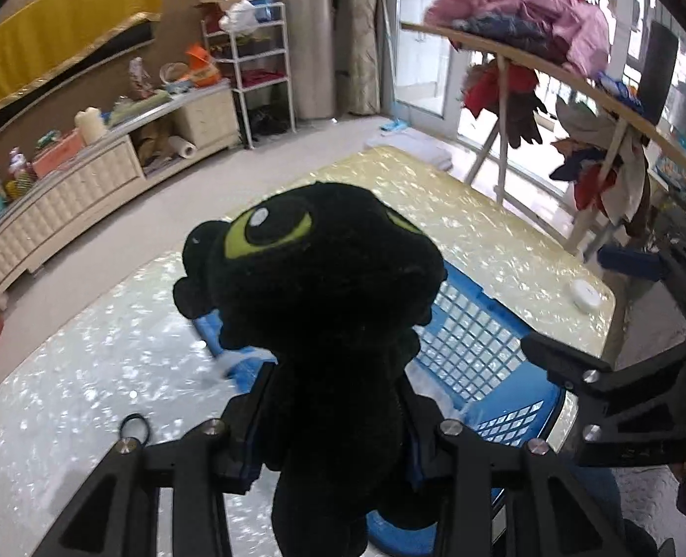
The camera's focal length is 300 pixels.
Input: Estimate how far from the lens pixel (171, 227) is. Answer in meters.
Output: 1.128 meters
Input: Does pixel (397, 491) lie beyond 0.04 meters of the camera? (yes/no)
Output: yes
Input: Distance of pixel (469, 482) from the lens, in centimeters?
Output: 5.4 centimeters
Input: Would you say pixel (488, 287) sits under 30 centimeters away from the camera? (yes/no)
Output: no
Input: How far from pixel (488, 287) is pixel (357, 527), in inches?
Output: 14.6 inches
